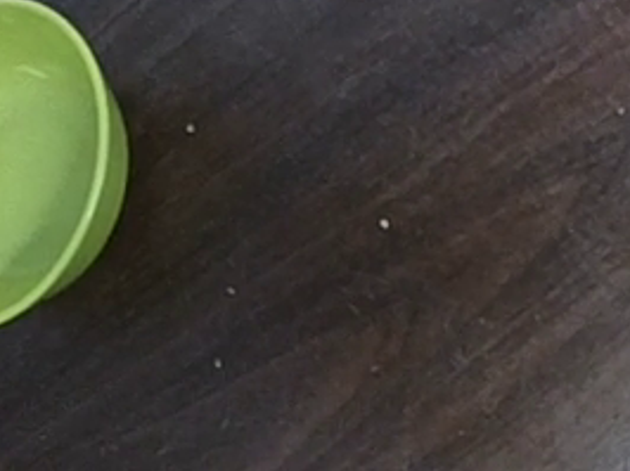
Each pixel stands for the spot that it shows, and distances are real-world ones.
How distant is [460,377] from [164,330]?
0.356ft

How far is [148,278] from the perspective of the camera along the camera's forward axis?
292 millimetres

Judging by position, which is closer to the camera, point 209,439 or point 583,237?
point 583,237

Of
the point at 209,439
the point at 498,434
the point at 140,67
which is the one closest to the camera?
the point at 498,434

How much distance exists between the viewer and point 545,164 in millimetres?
264

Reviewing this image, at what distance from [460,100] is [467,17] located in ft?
0.103

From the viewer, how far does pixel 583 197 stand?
0.851 feet

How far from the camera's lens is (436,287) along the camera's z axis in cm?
26.8

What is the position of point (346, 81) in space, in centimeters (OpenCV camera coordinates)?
(1.1, -5.5, 28.3)

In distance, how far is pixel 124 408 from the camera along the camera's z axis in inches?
11.41

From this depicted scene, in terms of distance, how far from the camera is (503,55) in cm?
27.1

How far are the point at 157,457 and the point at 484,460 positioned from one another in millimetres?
119

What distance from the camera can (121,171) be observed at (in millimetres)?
272

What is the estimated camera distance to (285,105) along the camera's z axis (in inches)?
11.32

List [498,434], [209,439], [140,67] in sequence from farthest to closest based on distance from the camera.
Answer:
[140,67]
[209,439]
[498,434]

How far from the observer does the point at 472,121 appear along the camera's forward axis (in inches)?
10.67

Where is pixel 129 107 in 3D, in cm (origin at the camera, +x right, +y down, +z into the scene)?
(-7.3, -4.9, 30.3)

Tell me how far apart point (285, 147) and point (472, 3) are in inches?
3.33

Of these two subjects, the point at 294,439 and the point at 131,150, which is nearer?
the point at 294,439

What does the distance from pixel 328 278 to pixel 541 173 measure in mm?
82

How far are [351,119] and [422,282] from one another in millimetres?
63

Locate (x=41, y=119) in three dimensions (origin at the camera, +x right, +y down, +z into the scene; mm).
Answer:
(-107, -45, 299)

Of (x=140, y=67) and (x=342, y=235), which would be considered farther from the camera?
(x=140, y=67)
